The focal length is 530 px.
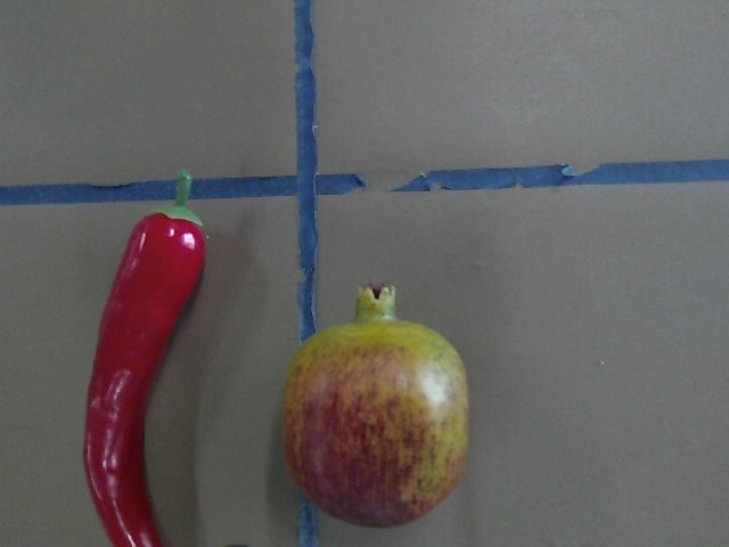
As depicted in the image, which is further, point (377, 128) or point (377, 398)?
point (377, 128)

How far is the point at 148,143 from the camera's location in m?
0.27

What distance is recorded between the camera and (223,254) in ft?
0.84

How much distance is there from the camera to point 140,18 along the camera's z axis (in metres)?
0.27

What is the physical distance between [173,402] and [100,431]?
0.106 feet

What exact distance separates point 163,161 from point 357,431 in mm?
172

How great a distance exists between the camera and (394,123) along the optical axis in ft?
0.84

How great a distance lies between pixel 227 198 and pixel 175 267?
0.153 feet

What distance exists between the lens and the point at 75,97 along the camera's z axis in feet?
0.89

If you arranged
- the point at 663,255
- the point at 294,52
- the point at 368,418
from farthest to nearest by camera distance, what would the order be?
the point at 294,52
the point at 663,255
the point at 368,418

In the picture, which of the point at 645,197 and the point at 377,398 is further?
the point at 645,197

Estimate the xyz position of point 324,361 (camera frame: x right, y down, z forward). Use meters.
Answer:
(-0.014, 0.031, 0.182)

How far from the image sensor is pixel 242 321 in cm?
25.2

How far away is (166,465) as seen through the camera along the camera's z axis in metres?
0.25

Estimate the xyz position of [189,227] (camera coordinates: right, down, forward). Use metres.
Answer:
(-0.079, -0.020, 0.235)

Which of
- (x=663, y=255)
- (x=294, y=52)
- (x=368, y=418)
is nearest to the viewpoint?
(x=368, y=418)

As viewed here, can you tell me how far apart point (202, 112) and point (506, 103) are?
0.15 meters

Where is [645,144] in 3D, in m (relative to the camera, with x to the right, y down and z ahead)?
(0.132, -0.060, 0.248)

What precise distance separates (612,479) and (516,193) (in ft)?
0.45

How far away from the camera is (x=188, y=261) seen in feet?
0.77

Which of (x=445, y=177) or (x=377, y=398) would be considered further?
(x=445, y=177)

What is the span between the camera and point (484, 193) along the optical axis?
25.1 cm

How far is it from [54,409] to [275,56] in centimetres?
20.5
